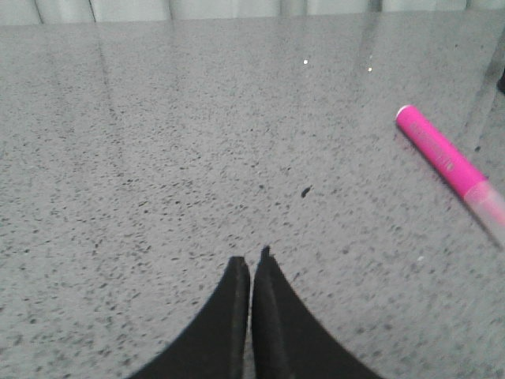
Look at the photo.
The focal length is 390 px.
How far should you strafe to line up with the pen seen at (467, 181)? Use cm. 11.8cm to the right, approximately.
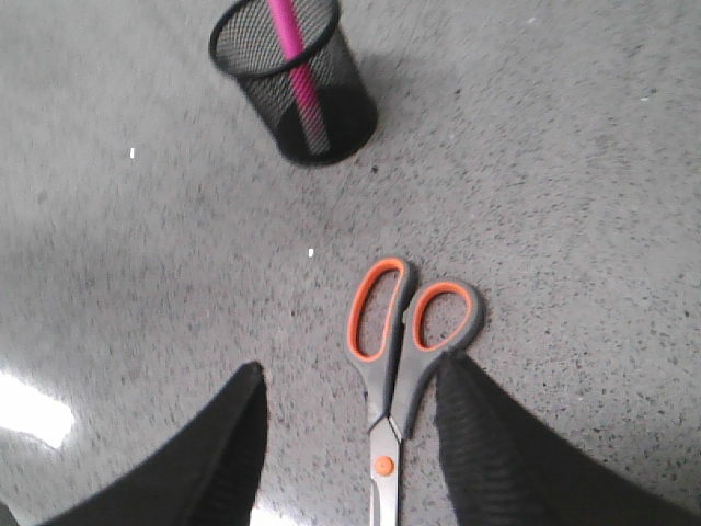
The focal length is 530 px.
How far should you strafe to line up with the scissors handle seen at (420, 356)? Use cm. 3.8cm to the right, approximately.
